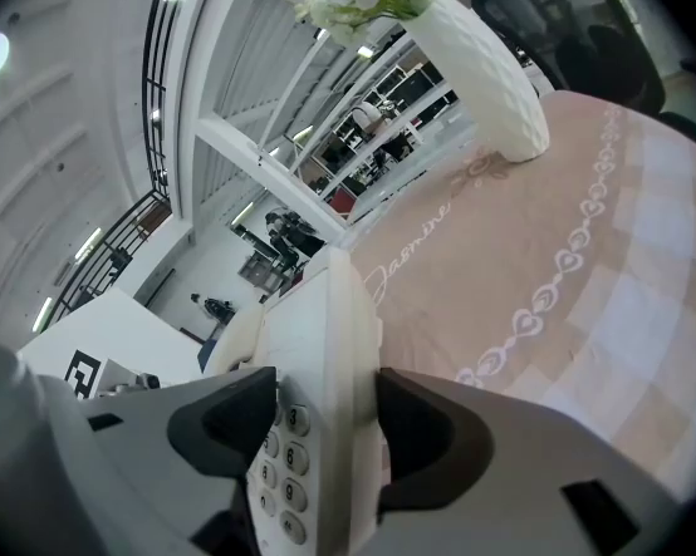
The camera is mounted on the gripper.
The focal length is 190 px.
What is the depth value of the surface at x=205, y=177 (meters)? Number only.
2.60
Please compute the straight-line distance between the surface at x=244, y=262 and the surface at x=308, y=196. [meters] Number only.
3.43
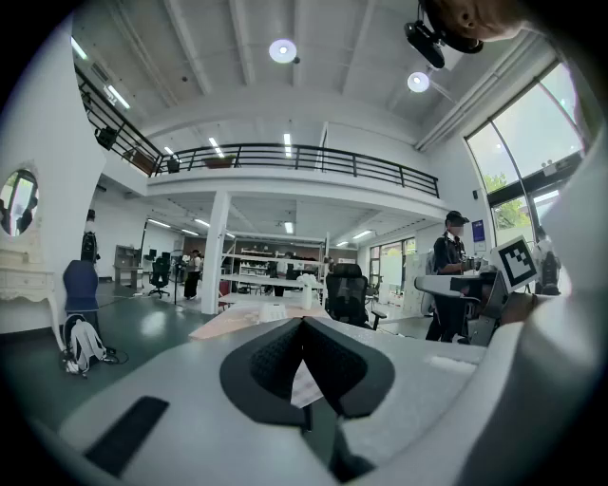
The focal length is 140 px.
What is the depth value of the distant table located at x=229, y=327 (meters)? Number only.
0.60
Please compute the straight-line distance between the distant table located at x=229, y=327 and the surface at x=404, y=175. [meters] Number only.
4.35
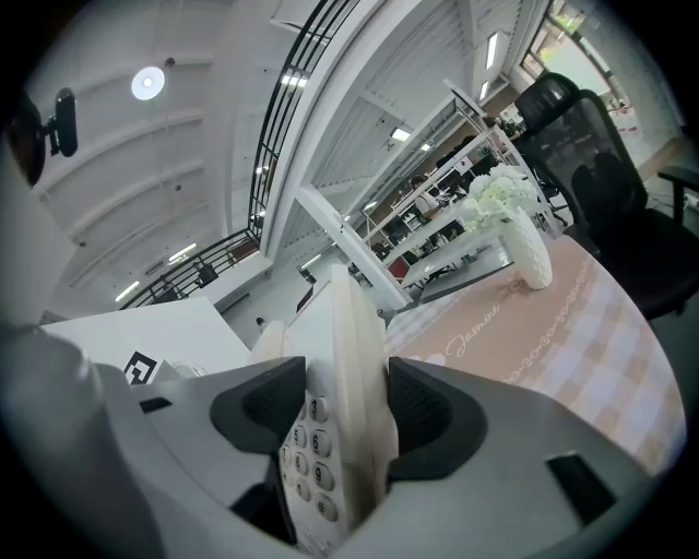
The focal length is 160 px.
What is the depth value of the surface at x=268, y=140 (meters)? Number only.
2.10
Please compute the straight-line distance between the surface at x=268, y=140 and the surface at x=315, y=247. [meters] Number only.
3.95
